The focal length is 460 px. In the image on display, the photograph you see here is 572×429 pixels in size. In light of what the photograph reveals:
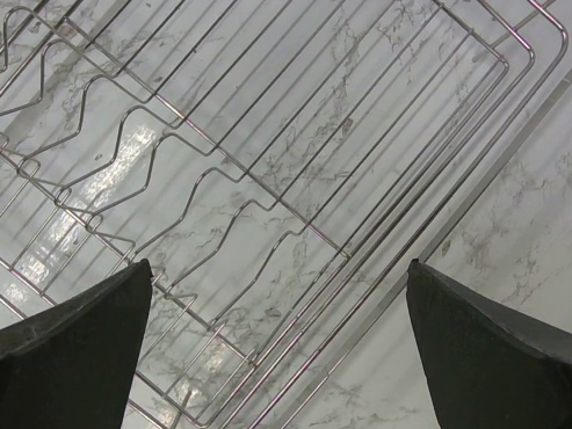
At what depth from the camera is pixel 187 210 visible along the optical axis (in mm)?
360

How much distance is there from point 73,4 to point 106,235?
186mm

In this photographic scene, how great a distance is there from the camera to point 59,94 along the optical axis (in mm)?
357

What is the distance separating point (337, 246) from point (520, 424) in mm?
289

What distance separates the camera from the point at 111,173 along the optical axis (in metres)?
0.360

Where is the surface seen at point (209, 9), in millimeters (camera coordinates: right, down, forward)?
(-61, -164, 360)

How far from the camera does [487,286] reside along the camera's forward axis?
0.375m

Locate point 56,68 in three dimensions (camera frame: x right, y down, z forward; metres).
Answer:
(-0.183, -0.116, 0.357)

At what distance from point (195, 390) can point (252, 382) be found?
1.83 inches

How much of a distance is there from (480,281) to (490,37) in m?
0.200

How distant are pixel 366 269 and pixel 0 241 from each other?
0.294m

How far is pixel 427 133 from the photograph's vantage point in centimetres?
37.0

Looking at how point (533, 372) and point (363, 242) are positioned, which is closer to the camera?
point (533, 372)

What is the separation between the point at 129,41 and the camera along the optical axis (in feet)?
1.176

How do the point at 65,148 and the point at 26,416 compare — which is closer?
the point at 26,416

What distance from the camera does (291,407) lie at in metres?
0.371

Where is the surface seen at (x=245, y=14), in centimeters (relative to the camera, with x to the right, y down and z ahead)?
(-3.2, -16.0, 36.2)

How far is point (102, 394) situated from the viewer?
0.361 ft

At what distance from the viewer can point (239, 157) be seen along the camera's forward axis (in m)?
0.364

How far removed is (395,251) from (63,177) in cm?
27.3

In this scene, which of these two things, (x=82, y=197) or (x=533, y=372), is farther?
(x=82, y=197)
